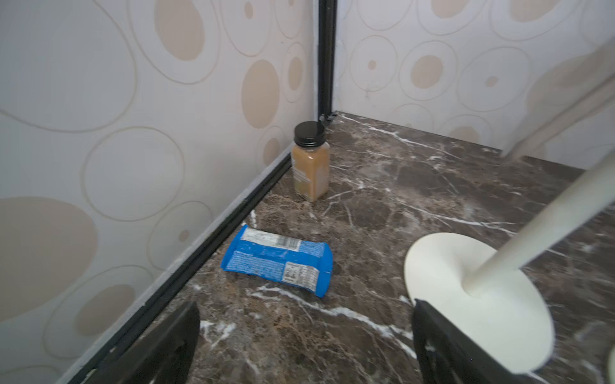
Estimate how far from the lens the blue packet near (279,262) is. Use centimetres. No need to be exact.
26 cm
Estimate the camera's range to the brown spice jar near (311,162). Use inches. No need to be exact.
11 in
